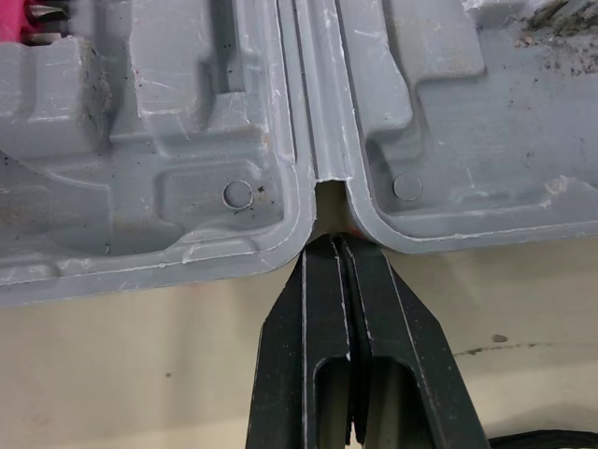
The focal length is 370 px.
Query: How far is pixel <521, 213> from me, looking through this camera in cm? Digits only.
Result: 8.6
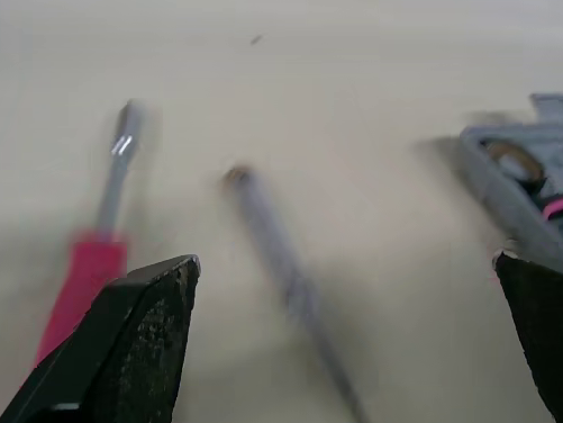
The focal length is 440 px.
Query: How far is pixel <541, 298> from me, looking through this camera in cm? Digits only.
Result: 8.1
